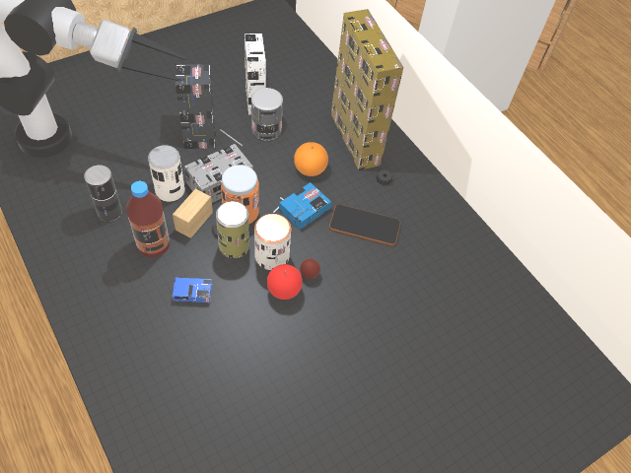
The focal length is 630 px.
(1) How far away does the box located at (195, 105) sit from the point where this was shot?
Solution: about 4.6 feet
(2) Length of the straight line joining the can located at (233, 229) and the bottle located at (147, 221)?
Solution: about 0.5 feet
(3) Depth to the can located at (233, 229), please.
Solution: about 4.1 feet
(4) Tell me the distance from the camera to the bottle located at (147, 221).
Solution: about 4.0 feet
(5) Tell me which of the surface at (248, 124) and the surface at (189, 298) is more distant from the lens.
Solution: the surface at (248, 124)
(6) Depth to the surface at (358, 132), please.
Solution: about 4.8 feet
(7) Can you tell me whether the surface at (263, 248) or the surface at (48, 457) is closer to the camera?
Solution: the surface at (263, 248)
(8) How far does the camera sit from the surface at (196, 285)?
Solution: about 4.2 feet
